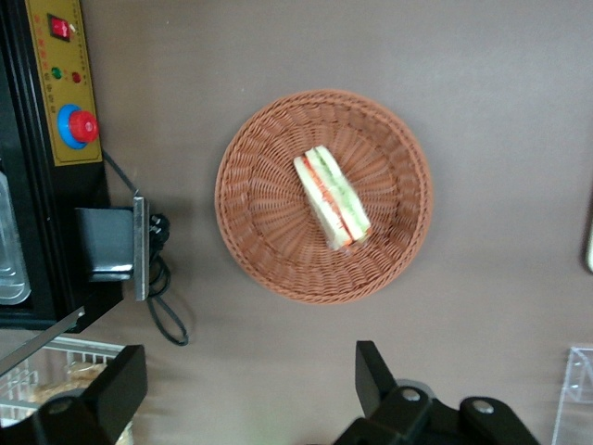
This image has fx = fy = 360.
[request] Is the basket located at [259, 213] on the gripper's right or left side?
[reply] Left.
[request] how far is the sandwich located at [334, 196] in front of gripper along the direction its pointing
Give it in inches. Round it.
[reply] Approximately 11 inches.
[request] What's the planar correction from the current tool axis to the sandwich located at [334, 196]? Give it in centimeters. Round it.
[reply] 6 centimeters right / 4 centimeters up.
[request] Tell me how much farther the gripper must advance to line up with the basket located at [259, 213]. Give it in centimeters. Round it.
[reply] Approximately 38 centimeters.
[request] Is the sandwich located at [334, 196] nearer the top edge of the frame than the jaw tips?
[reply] Yes.
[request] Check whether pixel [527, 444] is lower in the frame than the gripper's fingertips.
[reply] Yes.
